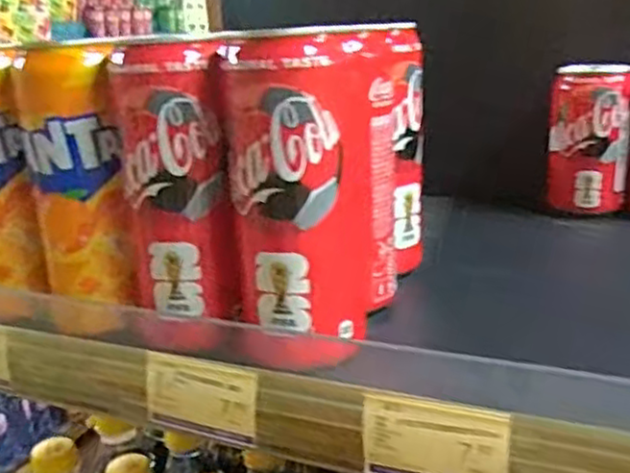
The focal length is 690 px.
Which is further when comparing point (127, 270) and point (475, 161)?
point (475, 161)

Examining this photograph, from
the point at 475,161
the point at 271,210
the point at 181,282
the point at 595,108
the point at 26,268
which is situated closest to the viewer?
the point at 271,210

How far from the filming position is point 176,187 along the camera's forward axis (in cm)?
34.6

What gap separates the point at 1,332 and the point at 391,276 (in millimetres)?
232

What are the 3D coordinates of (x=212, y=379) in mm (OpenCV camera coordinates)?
(-52, 72, 347)

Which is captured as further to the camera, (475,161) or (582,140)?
(475,161)

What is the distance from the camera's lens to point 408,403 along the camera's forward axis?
308mm

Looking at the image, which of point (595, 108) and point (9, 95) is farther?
point (595, 108)

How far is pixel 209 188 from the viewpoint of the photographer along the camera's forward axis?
1.146 feet

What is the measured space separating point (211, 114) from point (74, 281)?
0.13 meters

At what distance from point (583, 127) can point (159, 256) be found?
37.6 centimetres

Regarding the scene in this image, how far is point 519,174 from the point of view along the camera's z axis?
715 mm

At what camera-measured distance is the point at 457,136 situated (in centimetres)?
71.3

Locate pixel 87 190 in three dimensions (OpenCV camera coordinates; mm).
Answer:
(-123, -25, 376)

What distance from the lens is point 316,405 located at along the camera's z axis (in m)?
0.34

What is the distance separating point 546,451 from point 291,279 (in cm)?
13.6

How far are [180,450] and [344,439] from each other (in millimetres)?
214

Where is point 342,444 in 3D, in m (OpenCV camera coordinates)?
(0.014, 0.108, 0.353)

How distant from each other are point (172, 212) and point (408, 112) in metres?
0.17

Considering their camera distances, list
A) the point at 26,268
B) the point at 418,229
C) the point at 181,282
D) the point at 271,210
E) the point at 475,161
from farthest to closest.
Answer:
the point at 475,161, the point at 418,229, the point at 26,268, the point at 181,282, the point at 271,210

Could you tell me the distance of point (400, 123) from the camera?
0.43m

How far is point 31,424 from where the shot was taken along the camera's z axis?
102.31 inches

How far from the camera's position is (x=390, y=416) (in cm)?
31.0
